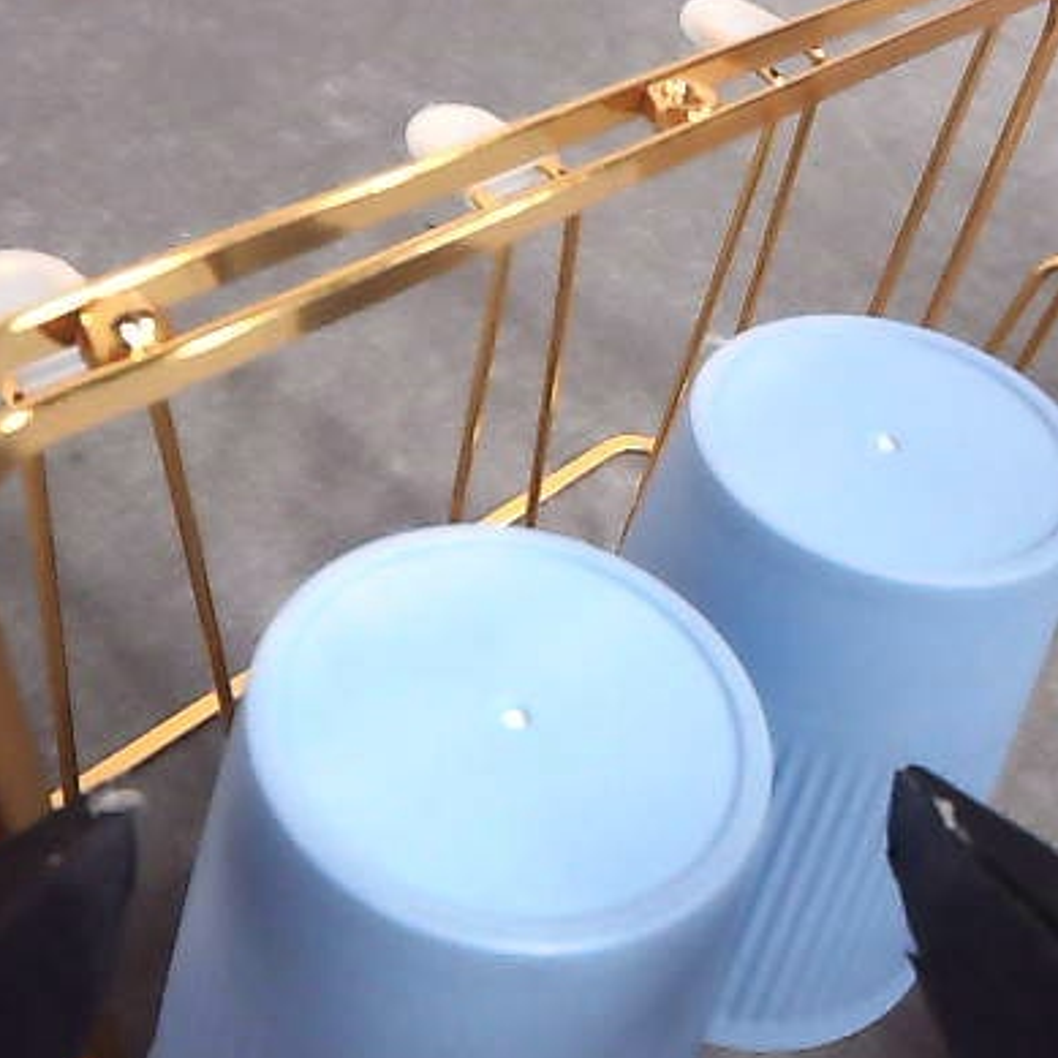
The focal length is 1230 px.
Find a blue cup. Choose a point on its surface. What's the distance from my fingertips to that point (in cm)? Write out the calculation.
Where the fingertips would meet: pixel (526, 812), depth: about 12.3 cm
Blue cup: pixel (485, 825), depth: about 12.1 cm
Ahead = object depth - fingertip depth = 12.1 - 12.3 = -0.2 cm
Right of the fingertips: about -0.4 cm
Down from the fingertips: about 0.1 cm
Total distance = sqrt(ahead^2 + right^2 + down^2) = sqrt((-0.2)^2 + (-0.4)^2 + 0.1^2) = 0.5 cm
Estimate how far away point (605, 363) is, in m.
0.408
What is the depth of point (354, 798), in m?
0.120
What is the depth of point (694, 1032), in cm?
13.8
